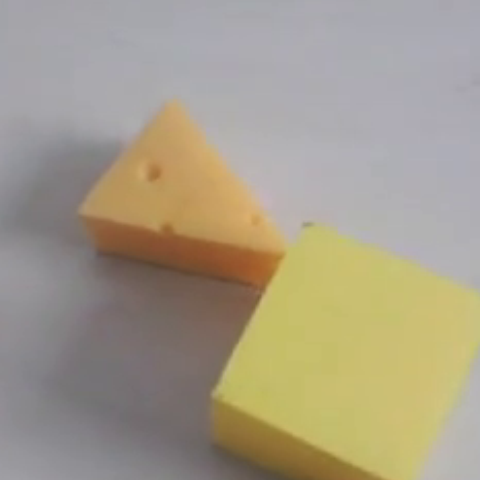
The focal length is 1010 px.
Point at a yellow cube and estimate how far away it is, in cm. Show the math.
Pixel: (338, 388)
Edges: (253, 321), (446, 418)
Apparent span = √((446 − 253)² + (418 − 321)²) = 216 px
True span ≈ 6.0 cm
Depth = focal length × true span / apparent span = 1010 × 6.0 / 216 = 28.1 cm
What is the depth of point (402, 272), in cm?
29.3
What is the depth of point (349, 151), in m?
0.37
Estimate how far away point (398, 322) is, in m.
0.29
